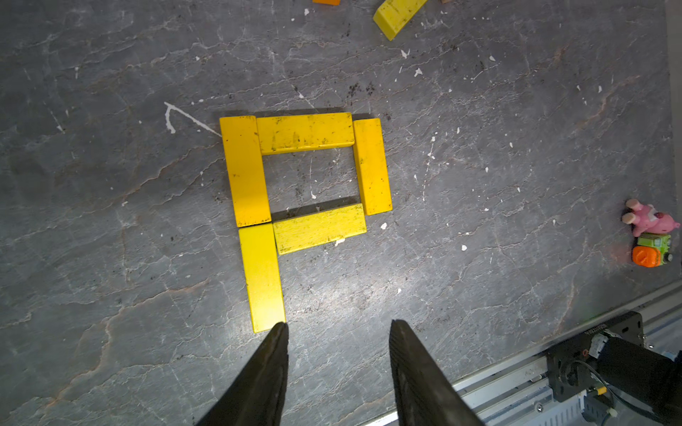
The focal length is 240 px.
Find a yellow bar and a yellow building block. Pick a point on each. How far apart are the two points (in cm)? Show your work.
Yellow bar: pixel (292, 134), depth ~ 21.9 cm
Yellow building block: pixel (368, 148), depth ~ 23.9 cm
Gap across the image ~ 7.2 cm
Depth gap = 23.9 - 21.9 = 2.0 cm
Straight-line distance = sqrt(gap across the image**2 + depth gap**2) = sqrt(7.2**2 + 2.0**2) = 7.5 cm
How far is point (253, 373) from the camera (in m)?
0.066
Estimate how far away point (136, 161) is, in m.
0.199
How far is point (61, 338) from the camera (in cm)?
18.8
